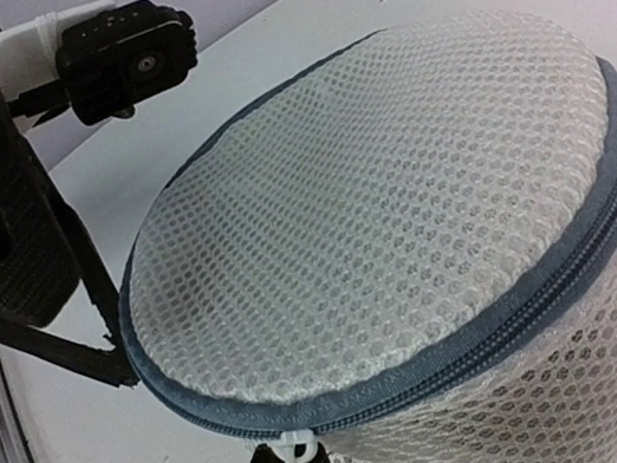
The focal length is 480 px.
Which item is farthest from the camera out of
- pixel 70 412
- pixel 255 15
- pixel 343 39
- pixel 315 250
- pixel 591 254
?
pixel 255 15

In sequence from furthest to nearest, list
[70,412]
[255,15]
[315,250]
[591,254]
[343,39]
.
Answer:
[255,15], [343,39], [70,412], [315,250], [591,254]

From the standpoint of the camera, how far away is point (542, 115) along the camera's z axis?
0.296 ft

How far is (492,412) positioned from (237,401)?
0.048 m

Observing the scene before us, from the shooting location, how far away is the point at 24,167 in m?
0.089

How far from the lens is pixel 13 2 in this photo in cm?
39.0

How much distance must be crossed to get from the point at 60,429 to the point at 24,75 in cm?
22.2

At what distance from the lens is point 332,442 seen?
0.079 m

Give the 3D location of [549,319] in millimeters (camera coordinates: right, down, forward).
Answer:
(40, 15, 72)

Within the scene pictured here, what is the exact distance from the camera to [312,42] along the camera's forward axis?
0.462m

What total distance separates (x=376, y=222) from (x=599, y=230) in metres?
0.044

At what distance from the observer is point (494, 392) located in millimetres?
79

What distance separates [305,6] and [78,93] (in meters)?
0.447

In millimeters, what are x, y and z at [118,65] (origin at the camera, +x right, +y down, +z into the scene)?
(-70, -61, 159)

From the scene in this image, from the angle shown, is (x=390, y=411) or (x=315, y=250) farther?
(x=315, y=250)

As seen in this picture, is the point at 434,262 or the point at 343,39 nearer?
the point at 434,262

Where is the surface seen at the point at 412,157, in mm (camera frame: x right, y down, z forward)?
(23, -16, 102)

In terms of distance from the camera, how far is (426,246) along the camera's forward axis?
0.280ft

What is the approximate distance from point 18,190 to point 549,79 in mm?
119

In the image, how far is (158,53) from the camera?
167mm

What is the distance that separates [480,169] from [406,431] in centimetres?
5.1

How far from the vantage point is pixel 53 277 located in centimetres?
8.6

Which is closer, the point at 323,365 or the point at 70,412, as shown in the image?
the point at 323,365
